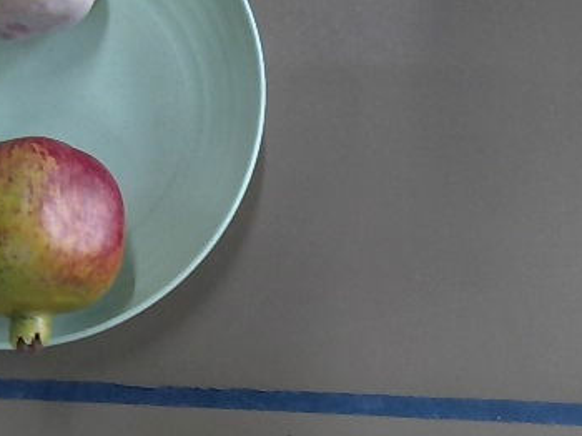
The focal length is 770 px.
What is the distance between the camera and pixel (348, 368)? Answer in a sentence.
Along the camera's viewing axis, pixel (348, 368) is 35.6 cm out.
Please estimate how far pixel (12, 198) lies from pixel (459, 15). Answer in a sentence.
As the crow flies, pixel (12, 198) to pixel (459, 15) is 22.4 cm.
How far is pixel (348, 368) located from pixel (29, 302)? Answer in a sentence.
Taking depth into account, pixel (348, 368) and pixel (29, 302) are 14.7 cm apart.
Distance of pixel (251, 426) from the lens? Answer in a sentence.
Relative to the camera, pixel (251, 426) sits at a depth of 35.4 cm.
